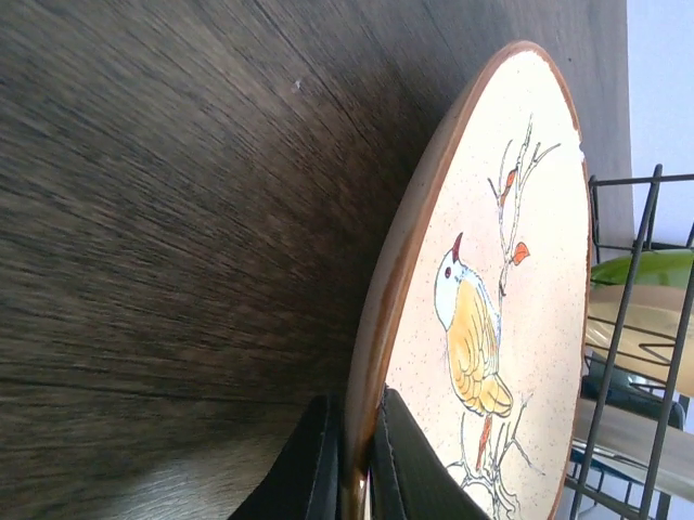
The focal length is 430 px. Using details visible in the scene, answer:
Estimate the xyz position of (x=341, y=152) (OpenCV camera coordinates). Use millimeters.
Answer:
(-2, -26, 100)

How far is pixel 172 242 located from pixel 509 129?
4.48 inches

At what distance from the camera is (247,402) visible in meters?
0.092

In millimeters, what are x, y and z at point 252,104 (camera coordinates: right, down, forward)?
(-18, -29, 78)

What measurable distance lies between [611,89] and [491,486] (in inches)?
13.71

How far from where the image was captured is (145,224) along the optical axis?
67 millimetres

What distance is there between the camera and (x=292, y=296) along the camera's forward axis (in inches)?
3.80

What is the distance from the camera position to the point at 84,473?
0.217ft

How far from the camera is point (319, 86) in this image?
91 mm

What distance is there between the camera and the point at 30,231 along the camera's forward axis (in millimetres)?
55

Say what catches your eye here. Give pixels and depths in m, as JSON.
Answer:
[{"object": "bird plate", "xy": [510, 325], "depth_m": 0.171}]

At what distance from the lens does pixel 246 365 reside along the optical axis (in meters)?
0.089

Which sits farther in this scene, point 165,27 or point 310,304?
point 310,304

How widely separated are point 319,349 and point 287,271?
0.082 ft

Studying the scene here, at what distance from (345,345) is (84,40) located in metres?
0.087

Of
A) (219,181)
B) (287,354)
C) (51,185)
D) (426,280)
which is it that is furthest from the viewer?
(426,280)

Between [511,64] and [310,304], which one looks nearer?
[310,304]

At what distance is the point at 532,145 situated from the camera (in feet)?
0.504
